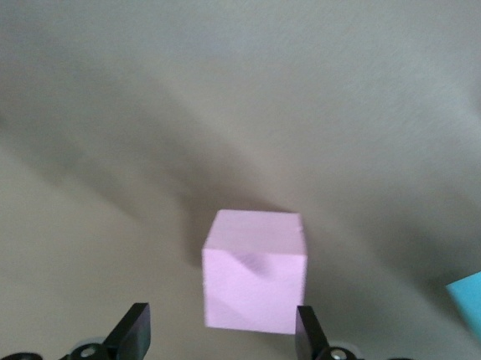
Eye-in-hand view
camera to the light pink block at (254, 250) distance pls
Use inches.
It's 7.4 inches away.

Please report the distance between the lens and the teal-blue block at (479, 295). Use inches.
Somewhere near 9.0 inches.

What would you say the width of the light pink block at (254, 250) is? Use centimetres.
I'd put it at 6.0 centimetres.

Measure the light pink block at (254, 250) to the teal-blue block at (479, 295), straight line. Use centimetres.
Around 17.2 centimetres, point to point.

